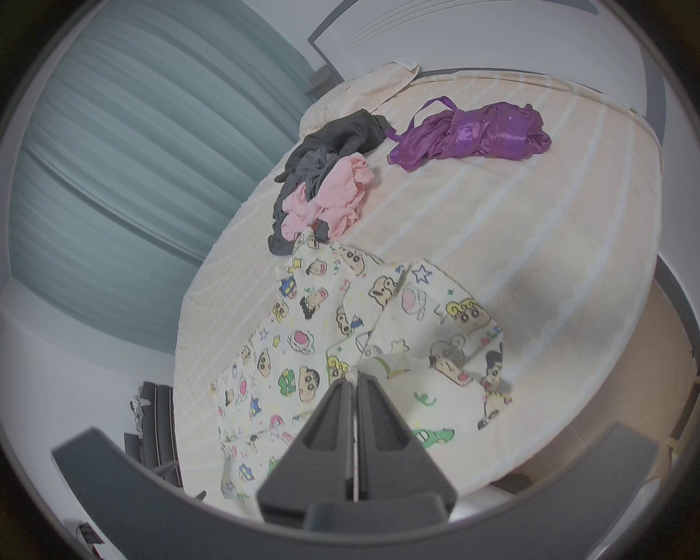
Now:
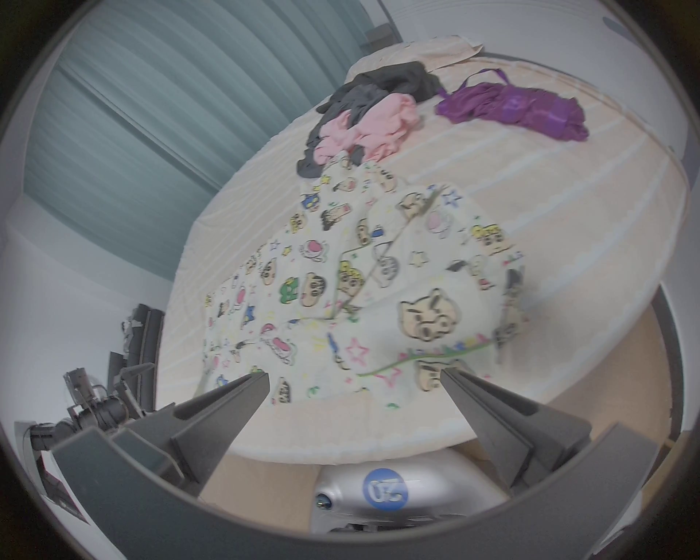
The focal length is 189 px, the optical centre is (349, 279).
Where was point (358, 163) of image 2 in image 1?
[324, 240]
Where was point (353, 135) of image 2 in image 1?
[313, 209]
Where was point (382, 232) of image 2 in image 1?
[360, 322]
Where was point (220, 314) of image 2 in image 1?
[227, 403]
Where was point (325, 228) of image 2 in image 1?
[307, 316]
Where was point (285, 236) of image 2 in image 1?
[272, 325]
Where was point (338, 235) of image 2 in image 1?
[321, 327]
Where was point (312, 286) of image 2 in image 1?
[307, 380]
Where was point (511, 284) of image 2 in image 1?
[494, 358]
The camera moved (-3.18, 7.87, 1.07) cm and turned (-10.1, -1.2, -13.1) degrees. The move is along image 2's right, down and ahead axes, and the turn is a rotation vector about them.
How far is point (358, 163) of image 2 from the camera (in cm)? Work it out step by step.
In image 1: (324, 240)
Lens distortion: too large to triangulate
Depth by eye ≈ 34.1 cm
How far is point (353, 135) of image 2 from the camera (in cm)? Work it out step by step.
In image 1: (313, 209)
Lens distortion: too large to triangulate
Depth by eye ≈ 32.8 cm
